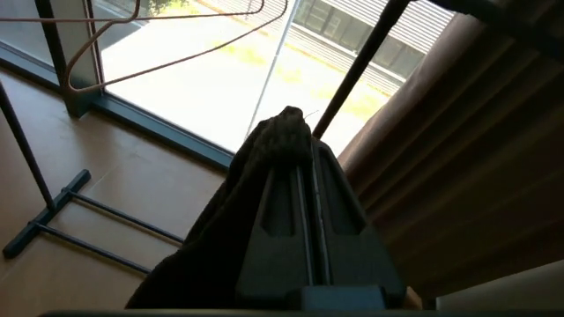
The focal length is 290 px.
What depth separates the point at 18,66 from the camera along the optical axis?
1497 millimetres

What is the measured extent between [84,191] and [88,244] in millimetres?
265

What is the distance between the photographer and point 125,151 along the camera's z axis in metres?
1.453

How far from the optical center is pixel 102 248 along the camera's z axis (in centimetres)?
114.5

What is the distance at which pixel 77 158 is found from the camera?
1.345 m

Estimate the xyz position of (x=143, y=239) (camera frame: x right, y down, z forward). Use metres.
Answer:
(-0.594, 0.342, 1.217)

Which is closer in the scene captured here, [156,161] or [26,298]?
[26,298]

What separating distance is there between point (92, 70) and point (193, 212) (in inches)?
34.81

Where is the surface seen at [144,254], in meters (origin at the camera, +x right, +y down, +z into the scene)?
(-0.574, 0.399, 1.183)

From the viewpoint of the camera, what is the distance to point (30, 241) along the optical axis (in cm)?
108.2

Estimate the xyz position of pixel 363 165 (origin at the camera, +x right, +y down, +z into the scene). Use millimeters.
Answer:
(288, 19, 1003)

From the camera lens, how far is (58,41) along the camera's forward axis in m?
1.168

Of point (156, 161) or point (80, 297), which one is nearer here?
point (80, 297)

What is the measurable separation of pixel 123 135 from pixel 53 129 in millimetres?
322

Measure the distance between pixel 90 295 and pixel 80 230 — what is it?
0.272 meters

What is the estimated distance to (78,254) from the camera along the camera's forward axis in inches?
43.60

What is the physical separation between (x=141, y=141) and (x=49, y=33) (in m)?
0.594

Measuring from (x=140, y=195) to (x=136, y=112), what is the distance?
519mm

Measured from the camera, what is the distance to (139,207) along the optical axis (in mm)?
1302

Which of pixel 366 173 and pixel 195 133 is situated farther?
pixel 195 133

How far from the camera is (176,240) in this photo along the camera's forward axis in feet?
4.068
